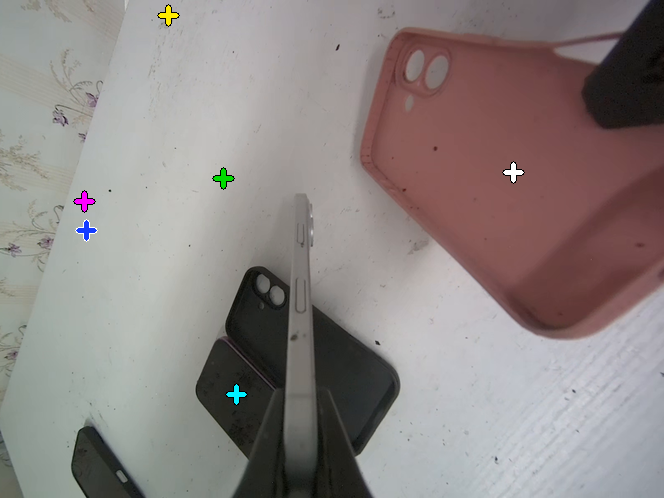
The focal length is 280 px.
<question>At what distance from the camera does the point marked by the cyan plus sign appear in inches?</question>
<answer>10.0 inches</answer>
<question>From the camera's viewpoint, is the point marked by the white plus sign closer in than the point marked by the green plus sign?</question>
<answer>yes</answer>
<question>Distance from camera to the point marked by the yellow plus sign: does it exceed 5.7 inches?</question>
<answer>yes</answer>
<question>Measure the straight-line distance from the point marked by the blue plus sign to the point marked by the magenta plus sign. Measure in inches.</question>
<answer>1.7 inches</answer>
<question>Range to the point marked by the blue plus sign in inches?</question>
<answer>14.7 inches</answer>
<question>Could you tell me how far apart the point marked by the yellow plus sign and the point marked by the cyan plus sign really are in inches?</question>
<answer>15.9 inches</answer>
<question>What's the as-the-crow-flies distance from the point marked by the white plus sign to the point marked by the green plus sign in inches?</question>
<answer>9.5 inches</answer>
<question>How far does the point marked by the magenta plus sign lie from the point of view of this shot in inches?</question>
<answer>14.9 inches</answer>
